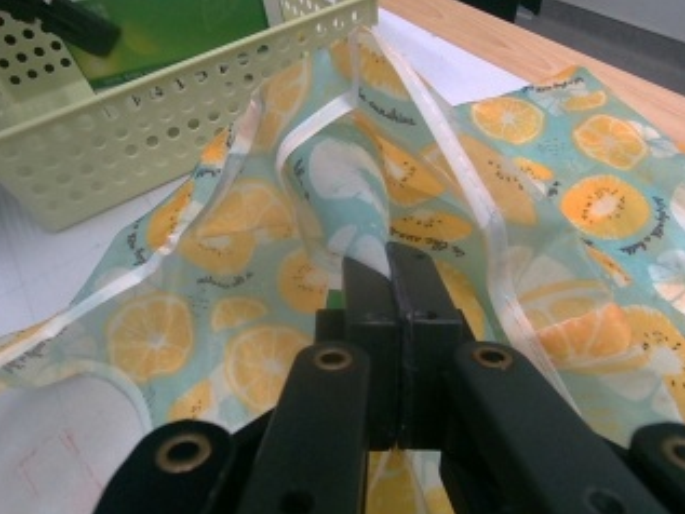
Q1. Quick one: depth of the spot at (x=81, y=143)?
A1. Around 283 mm.

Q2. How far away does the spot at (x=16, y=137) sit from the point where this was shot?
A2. Around 260 mm.

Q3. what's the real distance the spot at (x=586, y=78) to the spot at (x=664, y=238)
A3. Around 155 mm.

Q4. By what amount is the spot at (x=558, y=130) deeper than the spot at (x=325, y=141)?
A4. Around 173 mm.

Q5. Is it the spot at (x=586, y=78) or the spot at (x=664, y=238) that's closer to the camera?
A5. The spot at (x=664, y=238).

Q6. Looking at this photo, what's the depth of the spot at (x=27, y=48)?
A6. Around 403 mm.

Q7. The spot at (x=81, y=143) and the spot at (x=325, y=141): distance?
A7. Around 206 mm.

